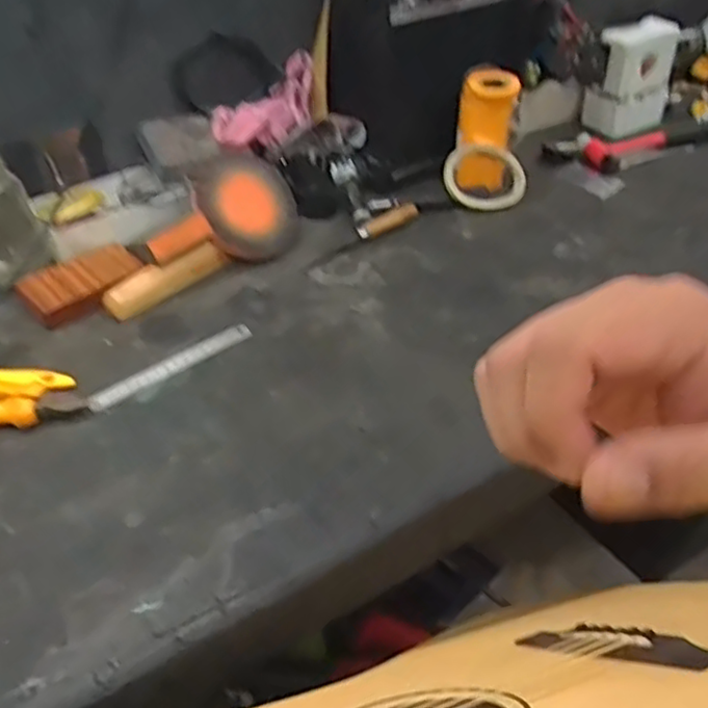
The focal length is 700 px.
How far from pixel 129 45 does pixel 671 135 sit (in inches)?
29.46

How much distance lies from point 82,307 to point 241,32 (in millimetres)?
395

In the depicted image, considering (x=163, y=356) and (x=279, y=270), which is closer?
(x=163, y=356)

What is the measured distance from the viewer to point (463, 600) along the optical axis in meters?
1.105

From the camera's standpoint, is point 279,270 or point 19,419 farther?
point 279,270

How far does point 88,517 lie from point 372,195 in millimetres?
554

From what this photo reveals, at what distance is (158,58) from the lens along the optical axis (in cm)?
82.2

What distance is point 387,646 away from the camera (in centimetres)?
104.5

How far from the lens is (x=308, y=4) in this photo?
2.896 feet

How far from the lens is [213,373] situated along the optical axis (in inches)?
25.85

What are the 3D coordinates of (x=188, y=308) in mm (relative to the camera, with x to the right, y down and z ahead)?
(-173, -47, 739)

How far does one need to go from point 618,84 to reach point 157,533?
895mm

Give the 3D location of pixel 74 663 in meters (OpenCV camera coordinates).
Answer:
(-0.181, 0.200, 0.441)

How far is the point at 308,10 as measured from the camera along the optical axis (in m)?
0.886

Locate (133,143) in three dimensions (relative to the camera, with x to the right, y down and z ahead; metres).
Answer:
(-0.261, -0.248, 0.850)

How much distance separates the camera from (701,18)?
1142mm

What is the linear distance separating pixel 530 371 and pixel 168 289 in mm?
584

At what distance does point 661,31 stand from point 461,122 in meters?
0.322

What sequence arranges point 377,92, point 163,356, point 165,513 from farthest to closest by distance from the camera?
point 377,92 → point 163,356 → point 165,513

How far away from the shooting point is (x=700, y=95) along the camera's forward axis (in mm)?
1096

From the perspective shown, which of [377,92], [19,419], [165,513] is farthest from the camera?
[377,92]

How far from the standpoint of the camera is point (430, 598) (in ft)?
3.586

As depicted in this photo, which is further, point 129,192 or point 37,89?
point 129,192
